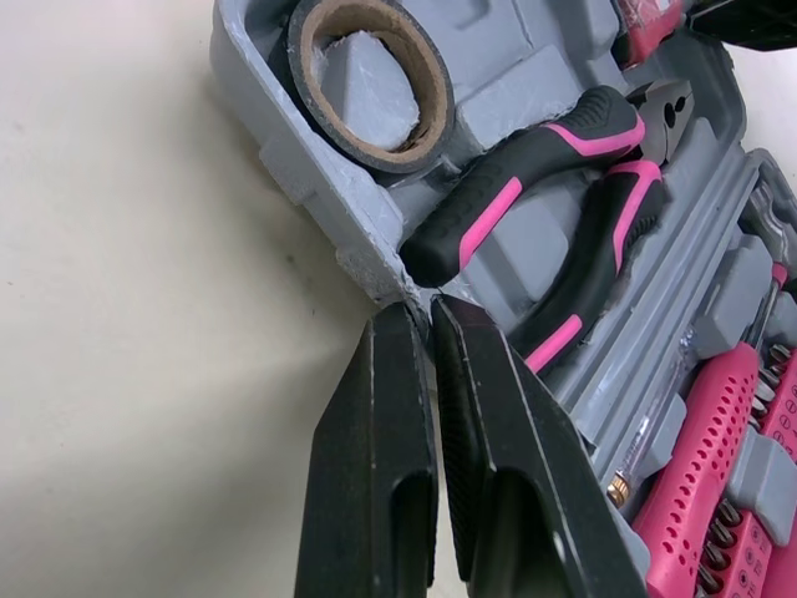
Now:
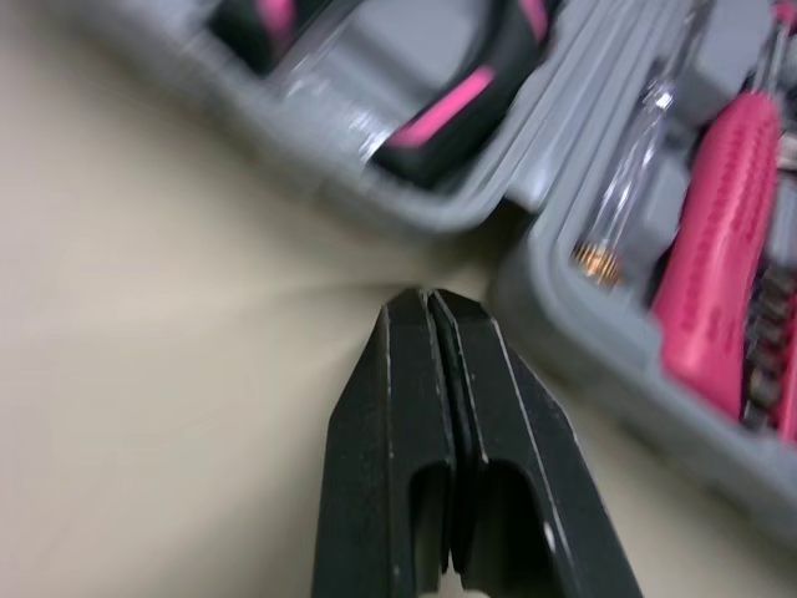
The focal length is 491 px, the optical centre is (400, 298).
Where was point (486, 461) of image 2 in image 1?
on the gripper
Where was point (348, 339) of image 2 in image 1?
hidden
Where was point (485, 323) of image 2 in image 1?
on the gripper
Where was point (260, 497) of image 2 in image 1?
out of view
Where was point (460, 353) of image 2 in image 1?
on the gripper
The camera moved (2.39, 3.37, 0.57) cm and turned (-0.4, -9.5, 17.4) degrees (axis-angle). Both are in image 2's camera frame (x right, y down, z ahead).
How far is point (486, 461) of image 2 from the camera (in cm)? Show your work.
In image 1: it moves with the camera, so can't triangulate
Depth by eye: about 5.5 cm
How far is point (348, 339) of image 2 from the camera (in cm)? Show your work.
In image 1: hidden, so can't triangulate
Depth by eye: about 10.0 cm
